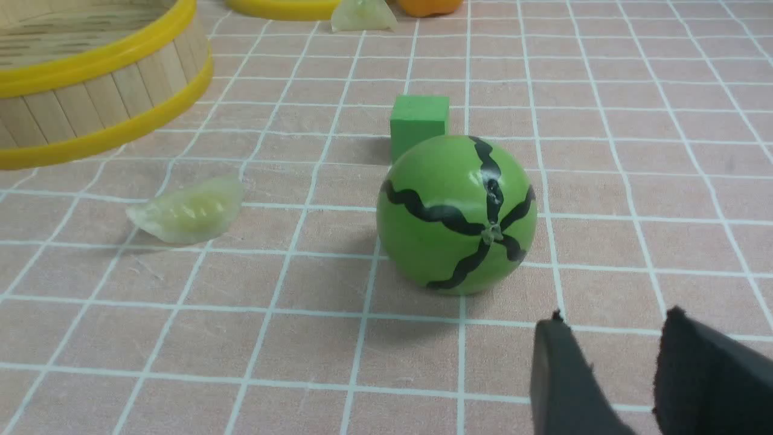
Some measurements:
Seen from the camera, the pale green dumpling @ (186, 216) lies at a depth of 31.4 centimetres.
The pale green dumpling @ (186, 216) is approximately 3.2 centimetres in width.
